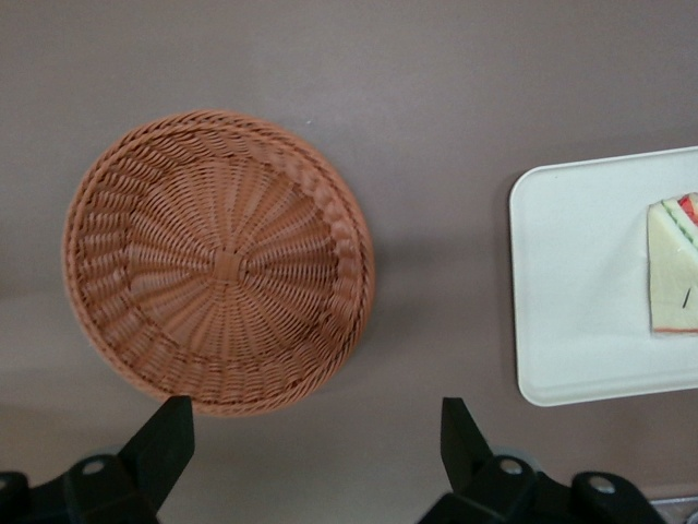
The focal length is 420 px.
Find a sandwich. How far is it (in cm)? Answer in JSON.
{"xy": [676, 268], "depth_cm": 41.4}
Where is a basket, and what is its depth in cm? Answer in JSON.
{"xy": [218, 263], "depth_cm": 43.4}
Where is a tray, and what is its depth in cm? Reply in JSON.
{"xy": [567, 294], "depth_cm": 45.6}
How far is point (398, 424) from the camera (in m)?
0.491
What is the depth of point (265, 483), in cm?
50.7
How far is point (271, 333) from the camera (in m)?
0.451
